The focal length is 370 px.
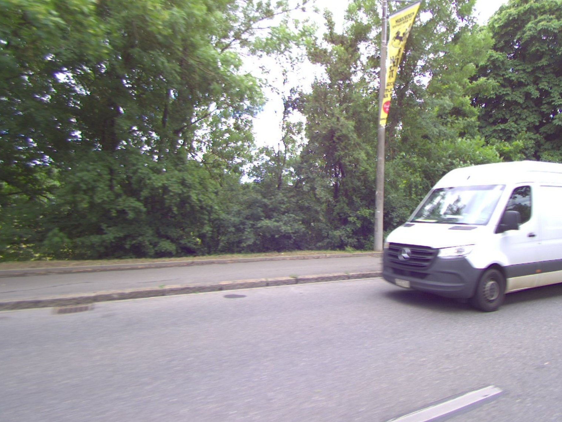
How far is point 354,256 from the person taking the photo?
1050 centimetres

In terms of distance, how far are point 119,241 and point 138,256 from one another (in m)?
1.83

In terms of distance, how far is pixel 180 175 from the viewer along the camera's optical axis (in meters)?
9.94

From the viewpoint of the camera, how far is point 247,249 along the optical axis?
1131 centimetres

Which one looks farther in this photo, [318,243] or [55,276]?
[318,243]

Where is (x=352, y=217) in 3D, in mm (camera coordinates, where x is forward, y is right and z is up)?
(12850, 2563, -231)

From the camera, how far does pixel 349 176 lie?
13295 millimetres

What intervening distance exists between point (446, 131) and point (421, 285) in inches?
353

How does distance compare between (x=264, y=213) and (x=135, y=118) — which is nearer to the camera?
(x=135, y=118)

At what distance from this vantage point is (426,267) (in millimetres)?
6779

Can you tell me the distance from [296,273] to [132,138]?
22.0ft

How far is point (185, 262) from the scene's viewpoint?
889cm

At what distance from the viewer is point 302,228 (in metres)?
12.3

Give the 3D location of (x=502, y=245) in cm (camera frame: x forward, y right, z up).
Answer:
(598, 377, -57)

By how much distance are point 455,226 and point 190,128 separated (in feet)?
42.2

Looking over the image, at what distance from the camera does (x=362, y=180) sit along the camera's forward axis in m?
14.5

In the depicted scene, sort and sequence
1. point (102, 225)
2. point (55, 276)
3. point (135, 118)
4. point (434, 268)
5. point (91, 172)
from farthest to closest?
point (102, 225) → point (135, 118) → point (91, 172) → point (55, 276) → point (434, 268)

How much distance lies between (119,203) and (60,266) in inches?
129

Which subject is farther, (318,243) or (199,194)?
(318,243)

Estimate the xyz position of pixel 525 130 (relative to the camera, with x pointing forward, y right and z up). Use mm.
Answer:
(20426, 14200, 4495)

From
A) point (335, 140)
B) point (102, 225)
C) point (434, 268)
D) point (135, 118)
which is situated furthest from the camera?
point (335, 140)

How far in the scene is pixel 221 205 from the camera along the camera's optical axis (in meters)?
12.3

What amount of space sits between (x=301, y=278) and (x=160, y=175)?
450 cm
